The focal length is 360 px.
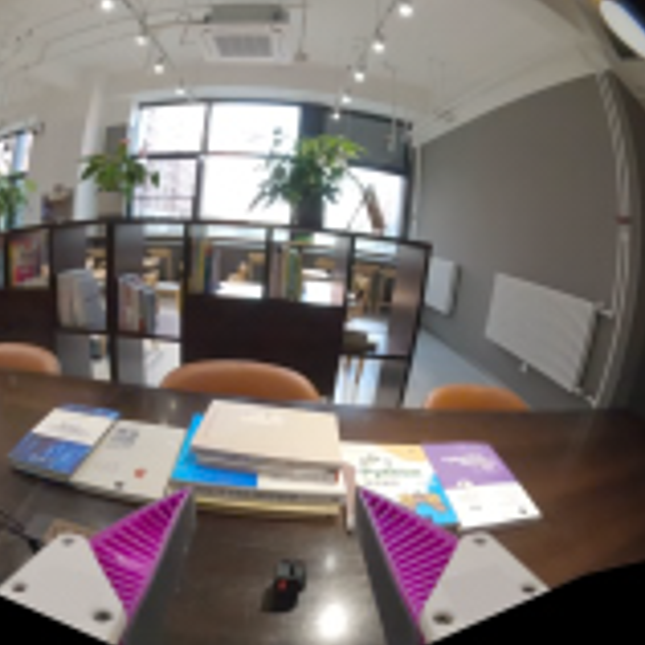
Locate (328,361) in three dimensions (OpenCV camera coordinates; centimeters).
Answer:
(3.3, 19.0, 177.2)

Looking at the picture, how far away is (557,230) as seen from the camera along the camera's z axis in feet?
9.001

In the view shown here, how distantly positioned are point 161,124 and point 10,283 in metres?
5.455

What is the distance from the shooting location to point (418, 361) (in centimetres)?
431.8

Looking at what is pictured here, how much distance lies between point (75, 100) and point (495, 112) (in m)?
6.808

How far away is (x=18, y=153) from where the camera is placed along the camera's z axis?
454.2cm

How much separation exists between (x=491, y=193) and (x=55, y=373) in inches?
178.71

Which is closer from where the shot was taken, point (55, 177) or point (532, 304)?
point (532, 304)

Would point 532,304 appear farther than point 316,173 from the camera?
Yes

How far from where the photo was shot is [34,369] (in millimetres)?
840

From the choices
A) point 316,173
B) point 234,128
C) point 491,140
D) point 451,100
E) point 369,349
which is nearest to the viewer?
point 316,173

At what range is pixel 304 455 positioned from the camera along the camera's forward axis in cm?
53.2

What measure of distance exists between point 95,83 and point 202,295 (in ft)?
20.137

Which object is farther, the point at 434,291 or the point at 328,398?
the point at 434,291

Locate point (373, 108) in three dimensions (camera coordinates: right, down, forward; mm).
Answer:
(1040, -3821, 5491)

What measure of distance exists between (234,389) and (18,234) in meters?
1.772

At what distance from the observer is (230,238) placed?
17.735 feet

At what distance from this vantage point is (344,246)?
1800 mm

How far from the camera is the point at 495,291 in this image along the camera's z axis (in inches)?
145.13

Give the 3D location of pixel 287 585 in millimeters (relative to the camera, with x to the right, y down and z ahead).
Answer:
(-30, 308, 336)

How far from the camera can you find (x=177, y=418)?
0.737m

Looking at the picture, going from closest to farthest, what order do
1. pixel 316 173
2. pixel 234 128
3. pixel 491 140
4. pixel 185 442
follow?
pixel 185 442 < pixel 316 173 < pixel 491 140 < pixel 234 128

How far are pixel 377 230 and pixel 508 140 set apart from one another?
2.981 m
